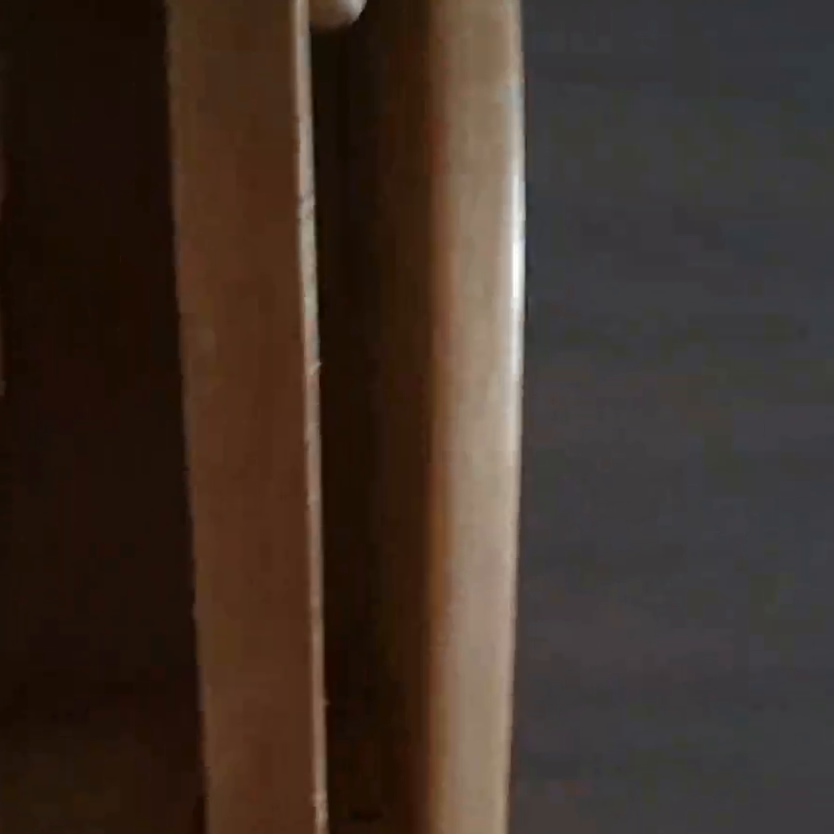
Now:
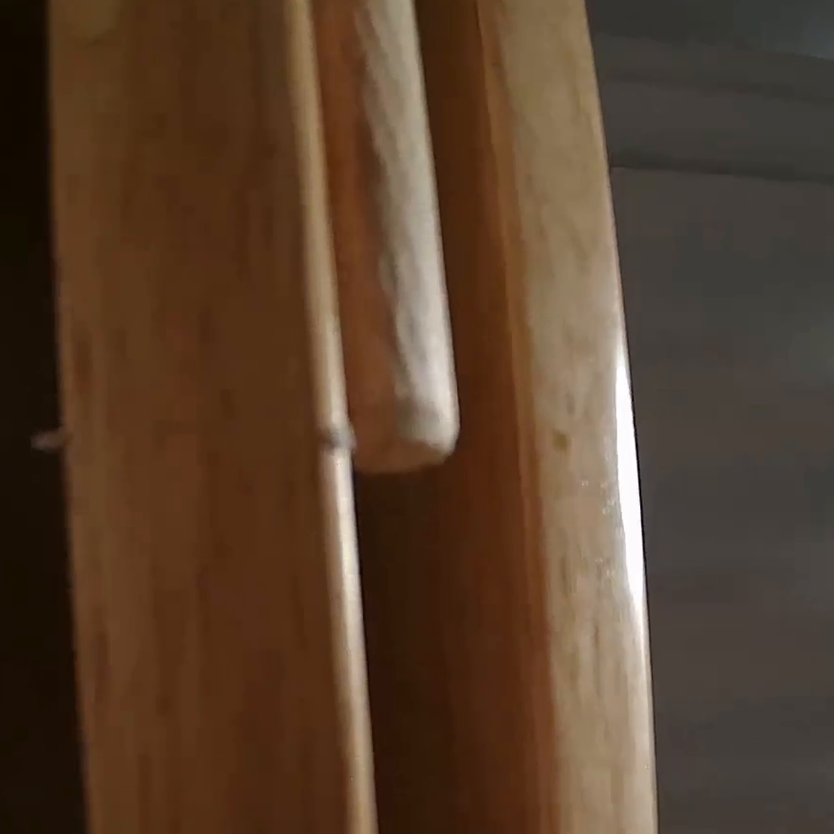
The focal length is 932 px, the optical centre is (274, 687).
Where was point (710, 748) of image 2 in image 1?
[739, 496]
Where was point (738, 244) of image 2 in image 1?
out of view
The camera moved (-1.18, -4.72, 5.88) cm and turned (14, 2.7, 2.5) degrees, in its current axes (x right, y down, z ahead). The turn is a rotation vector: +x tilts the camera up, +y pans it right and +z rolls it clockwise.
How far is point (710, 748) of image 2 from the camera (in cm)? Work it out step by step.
In image 1: (739, 496)
Lens distortion: too large to triangulate
Depth by eye ≈ 98.7 cm
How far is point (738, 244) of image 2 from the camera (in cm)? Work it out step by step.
In image 1: out of view, so can't triangulate
Depth by eye ≈ 97.2 cm
